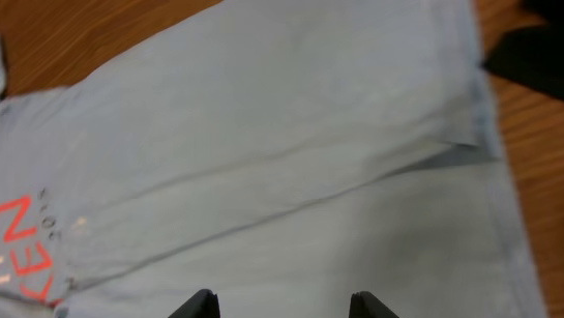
How should I move, left or right, to get my gripper in line with the fabric at x=266, y=166? left
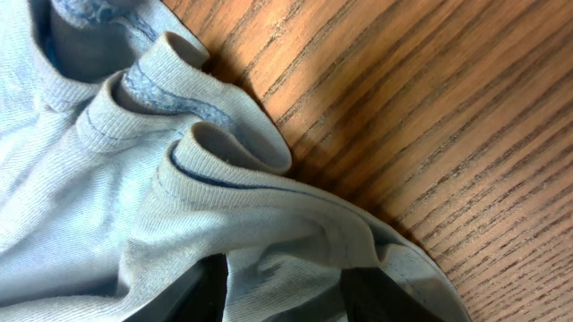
How should I move, left or right, to get my gripper in line with the fabric at x=146, y=155? left
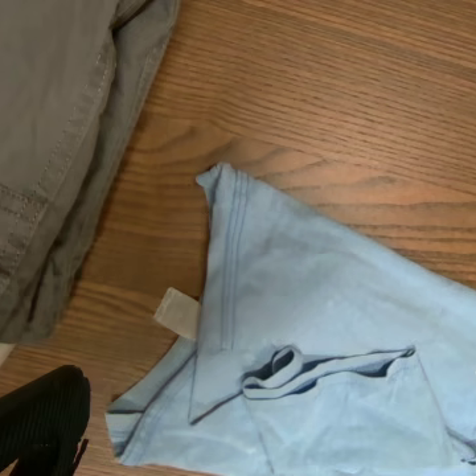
How should I move, left or right, to get my gripper in line with the fabric at x=9, y=79? left
